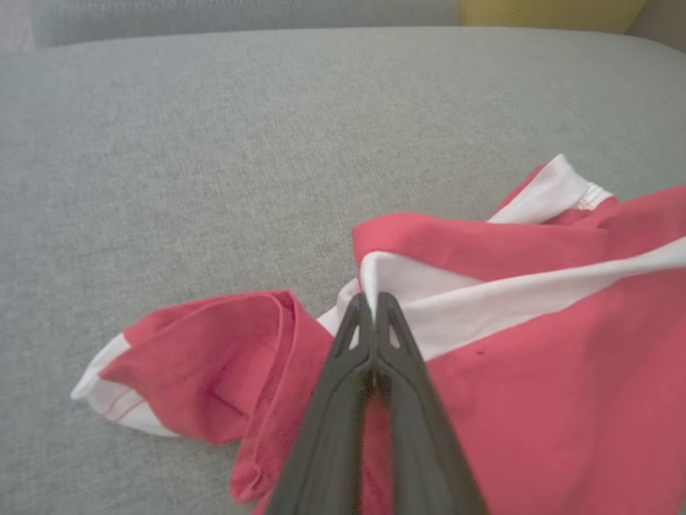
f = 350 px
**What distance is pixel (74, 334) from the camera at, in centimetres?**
15 centimetres

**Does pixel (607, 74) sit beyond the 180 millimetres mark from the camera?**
Yes

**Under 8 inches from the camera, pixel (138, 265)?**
Yes

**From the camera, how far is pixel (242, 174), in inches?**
8 inches

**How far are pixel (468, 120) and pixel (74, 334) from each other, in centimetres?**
26 centimetres

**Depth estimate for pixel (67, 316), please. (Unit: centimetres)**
15 centimetres

